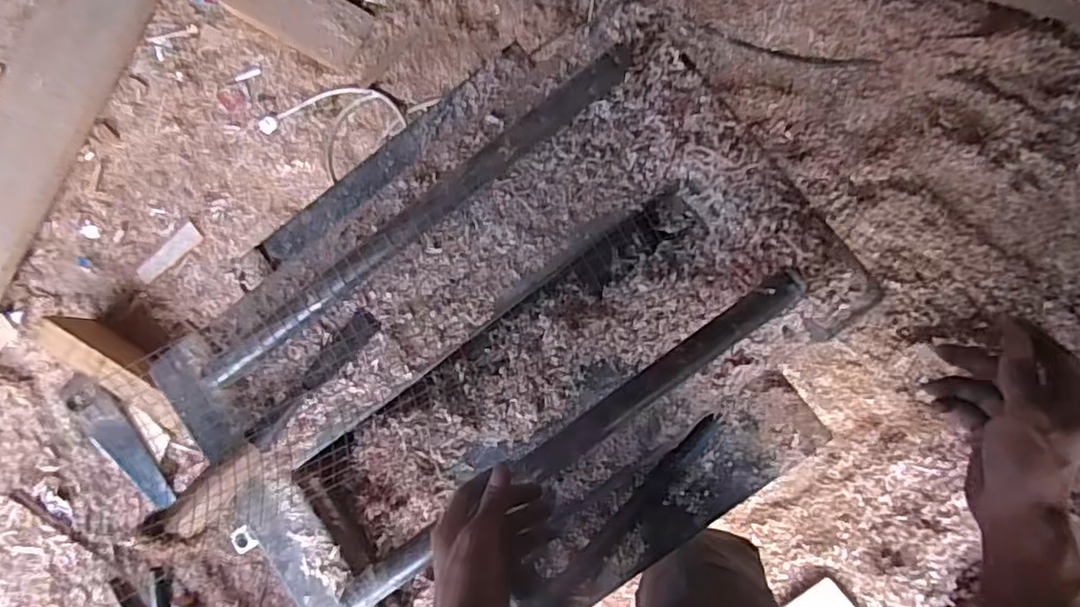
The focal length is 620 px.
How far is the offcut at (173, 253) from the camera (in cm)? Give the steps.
Edge pixels: (139, 282), (197, 228)
Real size ≈ 19.9 cm
Size in pixels = √((197 − 139)² + (282 − 228)²) = 79 px
Depth = focal length × real size / size in pixels = 620 × 19.9 / 79 = 156.2 cm
